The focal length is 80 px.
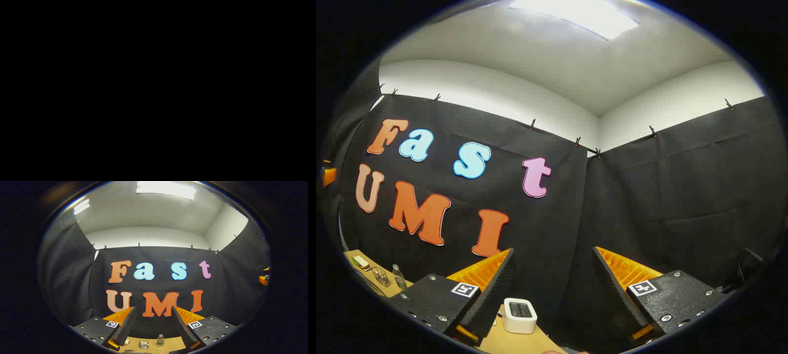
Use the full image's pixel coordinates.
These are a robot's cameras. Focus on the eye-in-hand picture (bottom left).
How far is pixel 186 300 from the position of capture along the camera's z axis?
0.61m

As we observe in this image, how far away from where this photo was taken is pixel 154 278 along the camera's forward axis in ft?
2.10

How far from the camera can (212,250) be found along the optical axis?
81.8cm

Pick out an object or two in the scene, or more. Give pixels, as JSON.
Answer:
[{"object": "clear box", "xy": [143, 344]}, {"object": "small water bottle", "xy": [160, 340]}, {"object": "wooden worktop", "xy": [173, 342]}]

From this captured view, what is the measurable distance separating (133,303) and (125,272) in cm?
32.0

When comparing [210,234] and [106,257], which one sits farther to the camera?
[210,234]

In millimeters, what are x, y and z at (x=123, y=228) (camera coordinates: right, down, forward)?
(-706, -1101, 1482)

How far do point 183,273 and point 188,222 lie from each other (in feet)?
5.68

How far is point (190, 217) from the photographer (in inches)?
51.85

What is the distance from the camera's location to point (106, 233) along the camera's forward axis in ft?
4.46

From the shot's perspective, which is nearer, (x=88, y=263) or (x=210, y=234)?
(x=88, y=263)

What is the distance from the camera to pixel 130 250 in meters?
0.69

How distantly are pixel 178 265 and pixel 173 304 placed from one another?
40.7cm

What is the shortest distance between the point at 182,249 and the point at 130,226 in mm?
1515

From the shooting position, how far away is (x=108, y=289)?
2.026 ft

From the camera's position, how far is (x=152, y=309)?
0.60 meters

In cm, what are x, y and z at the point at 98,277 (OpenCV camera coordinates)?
(-54.6, 10.0, 62.9)

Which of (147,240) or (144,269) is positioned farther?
(147,240)
